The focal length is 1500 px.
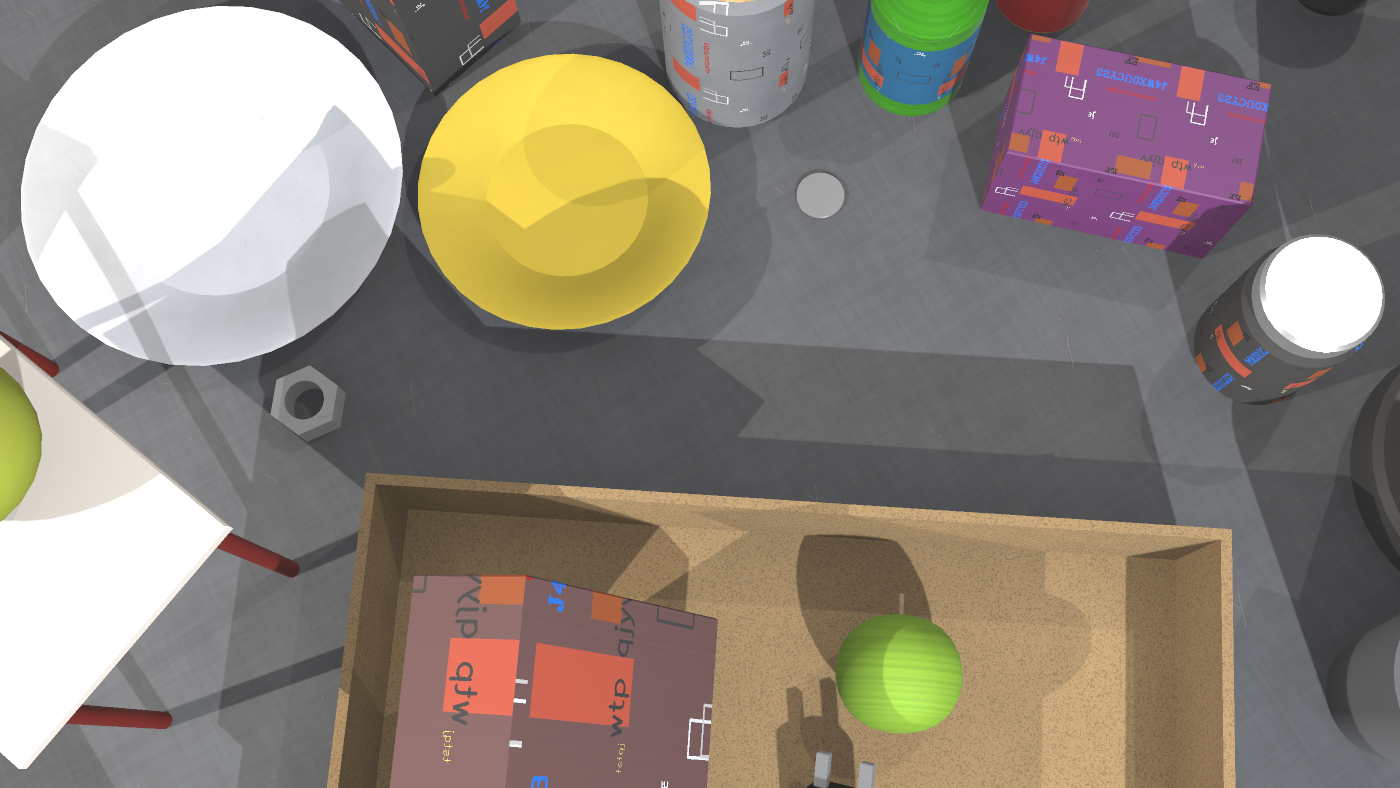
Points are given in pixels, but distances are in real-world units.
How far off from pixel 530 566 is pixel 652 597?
0.064 m

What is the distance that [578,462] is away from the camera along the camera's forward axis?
775mm

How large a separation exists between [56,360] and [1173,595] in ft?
1.942

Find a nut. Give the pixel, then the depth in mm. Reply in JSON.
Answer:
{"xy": [291, 393], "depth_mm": 776}

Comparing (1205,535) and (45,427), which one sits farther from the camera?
(1205,535)

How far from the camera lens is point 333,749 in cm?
66.9

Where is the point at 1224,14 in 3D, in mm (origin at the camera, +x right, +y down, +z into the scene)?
(289, -209, 826)

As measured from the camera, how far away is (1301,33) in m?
0.822

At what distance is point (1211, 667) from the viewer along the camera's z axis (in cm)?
68.4

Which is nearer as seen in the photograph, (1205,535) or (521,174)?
(1205,535)

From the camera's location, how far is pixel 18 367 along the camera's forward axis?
2.017 feet

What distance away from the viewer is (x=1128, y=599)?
2.455 ft

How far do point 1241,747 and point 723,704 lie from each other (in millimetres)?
254

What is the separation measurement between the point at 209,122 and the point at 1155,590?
1.836 ft

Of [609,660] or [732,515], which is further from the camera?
[732,515]

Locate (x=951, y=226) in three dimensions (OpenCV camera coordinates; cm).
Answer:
(13.4, -9.0, 80.0)

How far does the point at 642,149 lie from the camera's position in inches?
31.80

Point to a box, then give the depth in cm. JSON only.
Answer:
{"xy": [1126, 146], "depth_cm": 72.5}

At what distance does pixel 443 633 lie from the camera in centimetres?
60.9
